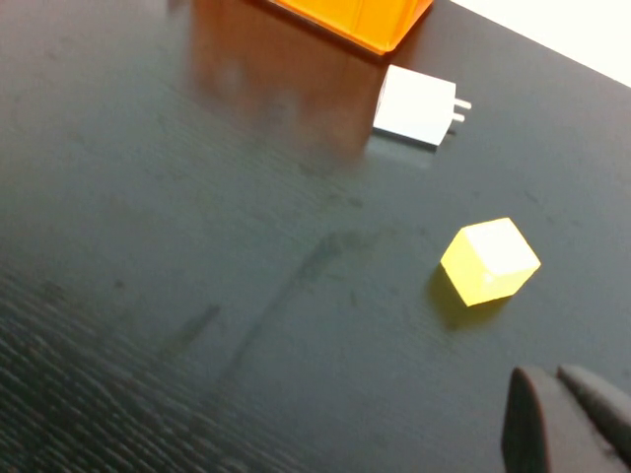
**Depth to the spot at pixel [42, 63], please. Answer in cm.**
41.4 cm

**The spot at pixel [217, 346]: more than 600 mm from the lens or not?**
no

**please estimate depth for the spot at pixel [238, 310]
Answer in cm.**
33.4 cm

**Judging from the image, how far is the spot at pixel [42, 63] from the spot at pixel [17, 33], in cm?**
3.8 cm

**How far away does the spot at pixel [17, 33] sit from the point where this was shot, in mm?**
427 mm

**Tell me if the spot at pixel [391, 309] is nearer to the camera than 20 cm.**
no

